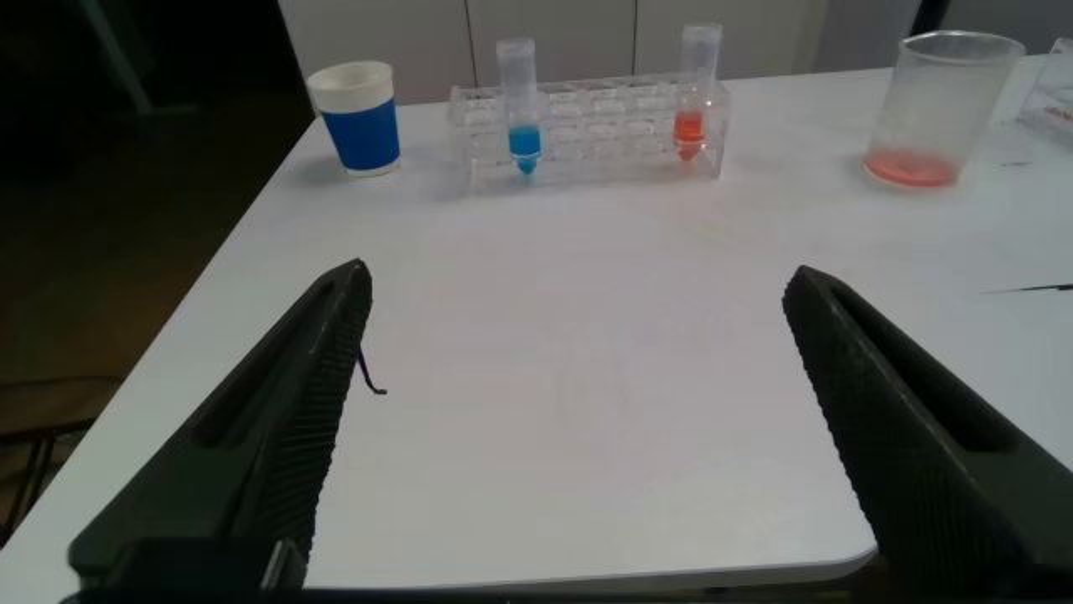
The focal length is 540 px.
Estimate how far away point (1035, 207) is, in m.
0.42
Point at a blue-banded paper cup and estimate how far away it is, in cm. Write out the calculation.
Position in the image: (352, 91)
Endpoints: (348, 64), (359, 174)
Apparent span = sqrt((359 - 348)^2 + (174 - 64)^2) = 111 px
Real span ≈ 10.7 cm
Distance = focal length * real span / apparent span = 540 * 10.7 / 111 = 52.1 cm
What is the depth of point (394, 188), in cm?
51.1
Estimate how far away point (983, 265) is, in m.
0.37
